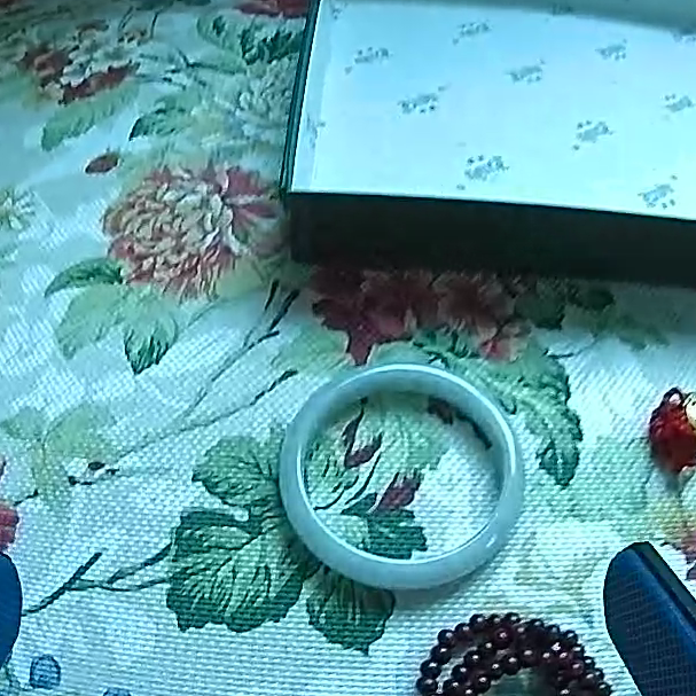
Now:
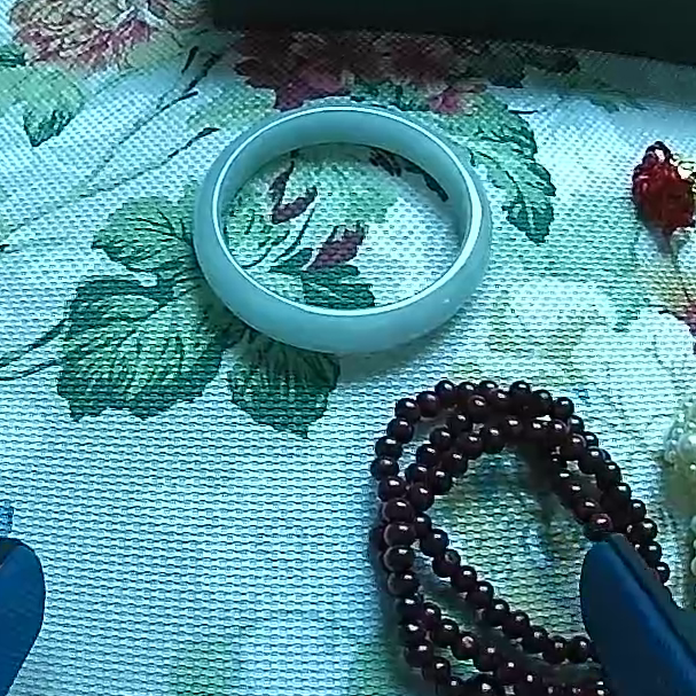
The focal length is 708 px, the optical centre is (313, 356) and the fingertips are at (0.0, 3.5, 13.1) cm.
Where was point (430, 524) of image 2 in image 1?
out of view
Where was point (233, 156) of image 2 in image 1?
[313, 409]
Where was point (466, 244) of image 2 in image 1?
[502, 495]
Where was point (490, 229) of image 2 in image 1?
[524, 480]
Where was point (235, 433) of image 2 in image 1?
[312, 649]
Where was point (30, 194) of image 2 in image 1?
[134, 422]
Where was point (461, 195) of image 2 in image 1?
[502, 449]
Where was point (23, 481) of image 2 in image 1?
[139, 675]
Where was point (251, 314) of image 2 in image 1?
[326, 554]
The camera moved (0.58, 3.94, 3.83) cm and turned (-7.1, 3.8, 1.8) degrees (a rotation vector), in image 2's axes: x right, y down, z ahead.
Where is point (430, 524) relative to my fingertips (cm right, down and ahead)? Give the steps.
Match in image 1: out of view, so can't triangulate
Depth: about 13.1 cm
Right of the camera = (x - centre x) * depth / focal length = (430 - 313) * 13.1 / 708 = 2.2 cm
Down from the camera = (y - centre y) * depth / focal length = (524 - 356) * 13.1 / 708 = 3.1 cm
From the fingertips = (right, down, depth) - fingertips = (2.2, 3.1, 13.1) - (0.0, 3.5, 13.1) = (2.2, -0.4, 0.0) cm
Would closing now pinch that exact spot? maybe
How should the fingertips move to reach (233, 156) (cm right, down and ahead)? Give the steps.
Match in image 1: (313, 409)
Lens distortion: small
Without the rotation = (313, 409) rotated by (7.1, -3.8, -1.8) degrees = (266, 322)
Disparity in y = 322 - 156 = 166 px
Pixels from centre = 322 - 356 = -34 px
Depth = (focal length * move down - pixels from centre * move ahead) / disparity = (708 * 3.94 - (-34) * 3.83) / 166 = (2789.52 - (-130.22)) / 166 = 2919.74 / 166 = 17.6 cm
Right of the camera: about -2.1 cm
Down from the camera: about -5.1 cm
From the fingertips = (right, down, depth) - fingertips = (-2.1, -5.1, 17.6) - (0.0, 3.5, 13.1) = (-2.1, -8.6, 4.5) cm
Would closing now pinch that exact spot? no
